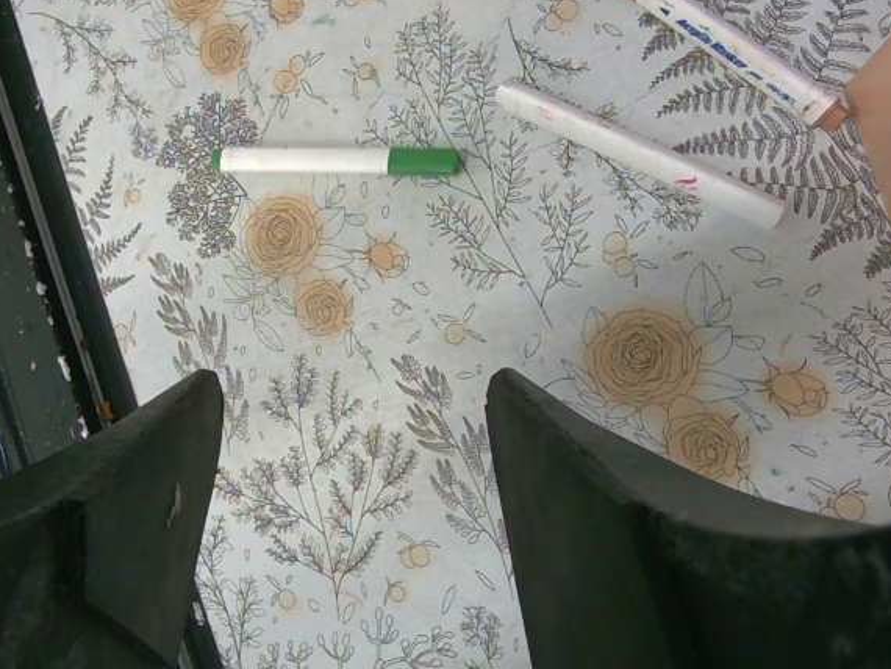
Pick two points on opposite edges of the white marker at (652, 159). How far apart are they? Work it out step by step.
Physical size ≈ 12.2 cm
Edge pixels: (497, 89), (781, 218)
Size in the image = sqrt((781 - 497)^2 + (218 - 89)^2) = 312 px
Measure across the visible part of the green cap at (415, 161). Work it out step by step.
Physical size ≈ 3.2 cm
Edge pixels: (388, 161), (460, 161)
Size in the image = 460 - 388 = 72 px
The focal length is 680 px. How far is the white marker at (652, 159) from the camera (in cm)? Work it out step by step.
Distance = focal length * physical size / size in the image = 680 * 12.2 / 312 = 26.6 cm
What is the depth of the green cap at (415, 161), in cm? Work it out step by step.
Distance = focal length * physical size / size in the image = 680 * 3.2 / 72 = 30.2 cm
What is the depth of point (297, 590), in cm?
31.6
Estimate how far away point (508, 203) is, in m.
0.296
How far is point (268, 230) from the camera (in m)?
0.334
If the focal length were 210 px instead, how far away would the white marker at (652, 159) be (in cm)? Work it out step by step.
Distance = focal length * physical size / size in the image = 210 * 12.2 / 312 = 8.2 cm
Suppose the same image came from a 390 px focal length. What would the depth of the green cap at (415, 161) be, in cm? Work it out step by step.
Distance = focal length * physical size / size in the image = 390 * 3.2 / 72 = 17.3 cm
